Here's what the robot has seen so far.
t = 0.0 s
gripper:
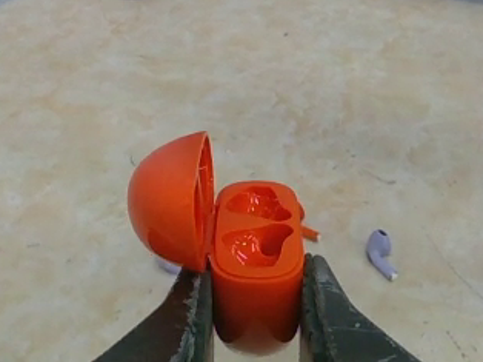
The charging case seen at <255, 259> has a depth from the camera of 12.9 centimeters.
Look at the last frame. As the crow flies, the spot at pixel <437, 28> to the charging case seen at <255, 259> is 55.9 centimeters.
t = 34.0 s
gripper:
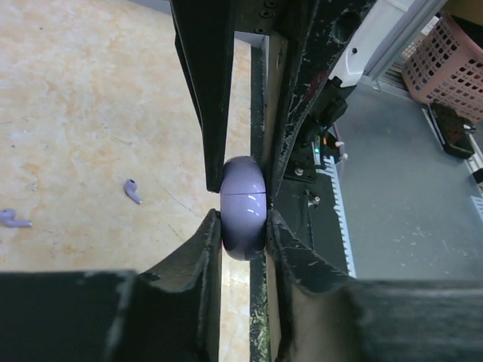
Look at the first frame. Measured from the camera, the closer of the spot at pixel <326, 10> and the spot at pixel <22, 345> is the spot at pixel <22, 345>.
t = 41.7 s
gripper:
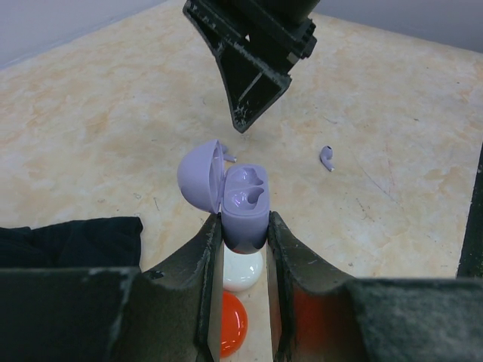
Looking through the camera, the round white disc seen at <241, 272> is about 24.7 centimeters away.
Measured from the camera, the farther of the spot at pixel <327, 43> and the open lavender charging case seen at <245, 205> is the spot at pixel <327, 43>.
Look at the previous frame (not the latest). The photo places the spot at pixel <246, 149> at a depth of 50.3 centimeters.
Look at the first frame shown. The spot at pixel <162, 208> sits 12.2 centimeters from the camera.
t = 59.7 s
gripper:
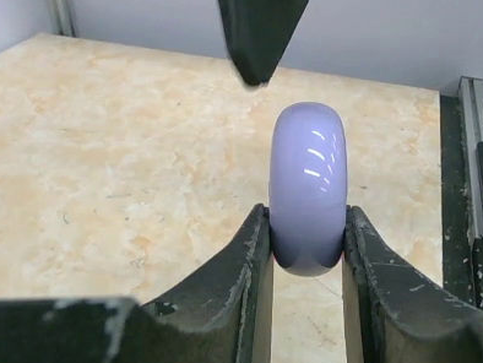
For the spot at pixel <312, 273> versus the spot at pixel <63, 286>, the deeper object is the spot at pixel <63, 286>.
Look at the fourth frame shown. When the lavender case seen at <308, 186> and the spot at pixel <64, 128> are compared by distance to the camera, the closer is the lavender case seen at <308, 186>.
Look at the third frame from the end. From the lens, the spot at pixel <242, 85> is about 59.1 centimeters away.
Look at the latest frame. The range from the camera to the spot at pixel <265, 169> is 55.0 centimeters.
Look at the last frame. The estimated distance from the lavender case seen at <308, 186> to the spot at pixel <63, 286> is 36.1 centimeters.
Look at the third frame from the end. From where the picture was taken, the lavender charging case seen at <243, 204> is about 12.9 centimeters away.
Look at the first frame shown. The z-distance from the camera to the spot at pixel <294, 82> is 54.3 centimeters.
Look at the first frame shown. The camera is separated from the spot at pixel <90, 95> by 53.9 centimeters.
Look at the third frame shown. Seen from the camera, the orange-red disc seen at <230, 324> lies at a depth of 22.2 centimeters.
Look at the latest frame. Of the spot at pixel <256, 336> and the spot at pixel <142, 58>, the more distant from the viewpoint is the spot at pixel <142, 58>.
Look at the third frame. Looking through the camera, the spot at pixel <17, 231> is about 25.8 centimeters away.
